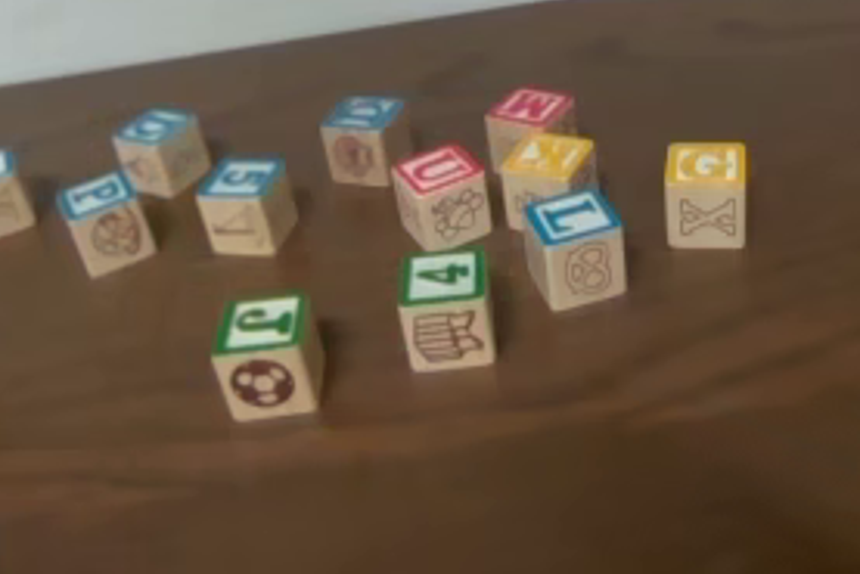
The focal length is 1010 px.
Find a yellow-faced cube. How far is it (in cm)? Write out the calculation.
Pixel: (709, 162)
Edges: (706, 144), (706, 246)
Apparent span = 246 - 144 = 102 px
Real span ≈ 4.0 cm
Depth = focal length · real span / apparent span = 1010 · 4.0 / 102 = 39.6 cm
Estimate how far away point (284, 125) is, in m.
0.528
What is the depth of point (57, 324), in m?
0.408
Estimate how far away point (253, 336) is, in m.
0.336
